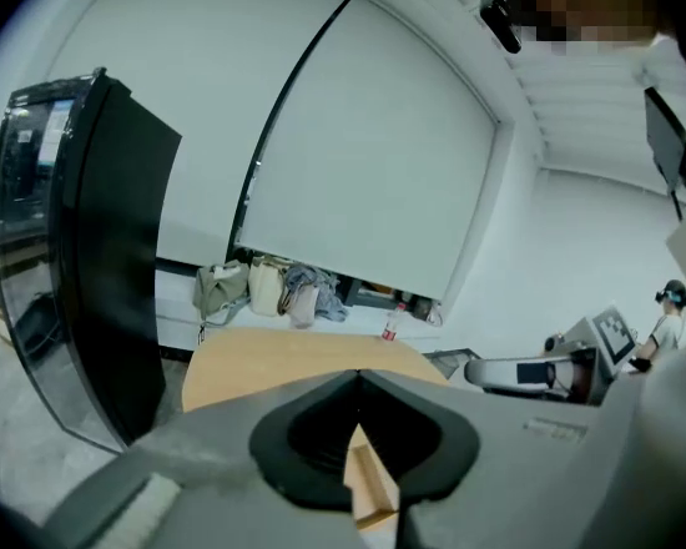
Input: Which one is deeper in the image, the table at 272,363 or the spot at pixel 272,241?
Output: the spot at pixel 272,241
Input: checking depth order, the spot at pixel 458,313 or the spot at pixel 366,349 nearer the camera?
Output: the spot at pixel 366,349
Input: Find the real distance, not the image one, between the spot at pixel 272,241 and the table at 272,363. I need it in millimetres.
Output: about 709 mm
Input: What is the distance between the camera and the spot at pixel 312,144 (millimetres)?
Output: about 908 mm
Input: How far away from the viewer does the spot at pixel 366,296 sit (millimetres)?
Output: about 1611 mm
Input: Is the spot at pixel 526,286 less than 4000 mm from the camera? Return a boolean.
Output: true
